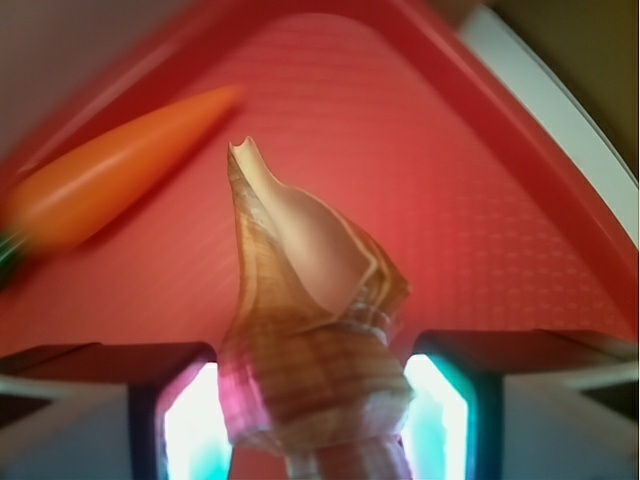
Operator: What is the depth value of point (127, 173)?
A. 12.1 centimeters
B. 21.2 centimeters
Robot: A. 12.1 centimeters
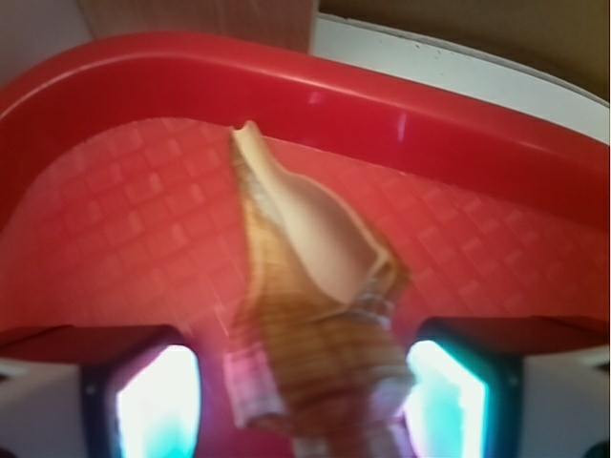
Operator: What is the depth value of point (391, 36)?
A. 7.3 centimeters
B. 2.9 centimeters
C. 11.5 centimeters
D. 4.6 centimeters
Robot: C. 11.5 centimeters
